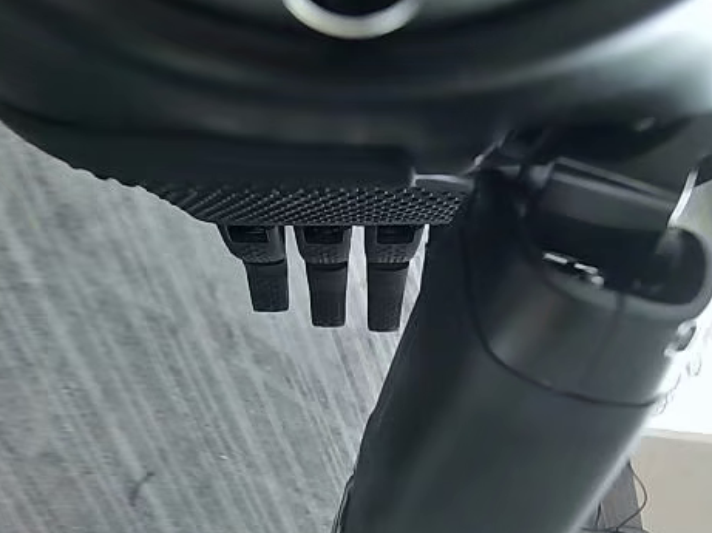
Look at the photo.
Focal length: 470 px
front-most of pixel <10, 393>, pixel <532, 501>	pixel <532, 501>
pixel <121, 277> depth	59.1 centimeters
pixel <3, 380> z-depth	50.7 centimeters
